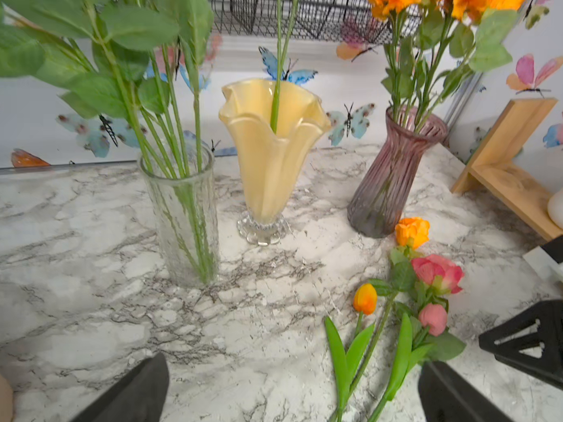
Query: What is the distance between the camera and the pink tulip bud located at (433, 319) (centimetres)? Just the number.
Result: 37.6
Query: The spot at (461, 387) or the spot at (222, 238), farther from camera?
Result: spot at (222, 238)
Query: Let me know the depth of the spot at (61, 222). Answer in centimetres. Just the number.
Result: 46.3
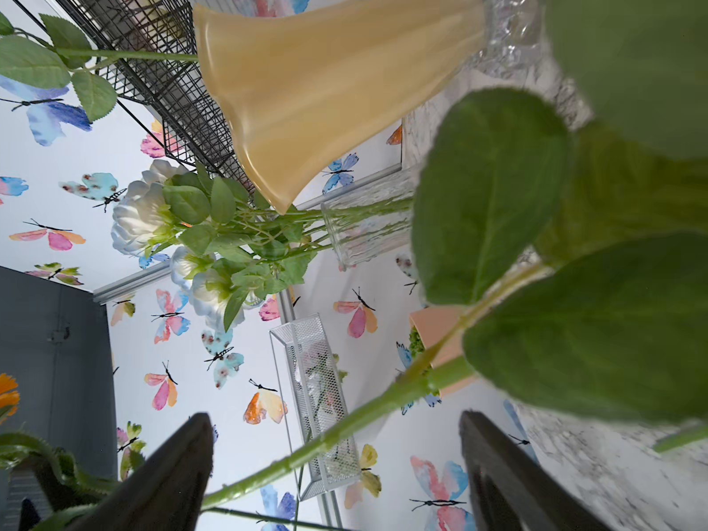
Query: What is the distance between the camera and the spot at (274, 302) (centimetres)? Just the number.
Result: 76.8
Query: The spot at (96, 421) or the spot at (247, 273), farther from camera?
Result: spot at (96, 421)
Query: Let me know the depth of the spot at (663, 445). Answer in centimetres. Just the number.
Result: 24.9
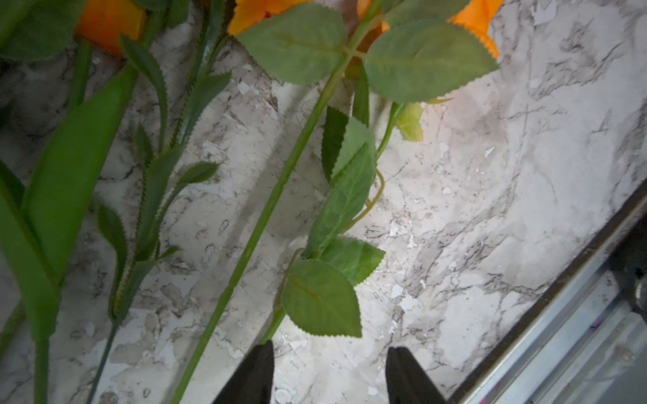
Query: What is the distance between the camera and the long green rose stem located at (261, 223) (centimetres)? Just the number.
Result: 14.8
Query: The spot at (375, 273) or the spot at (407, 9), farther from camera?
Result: spot at (375, 273)
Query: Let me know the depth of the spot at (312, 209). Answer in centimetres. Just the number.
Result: 16.0
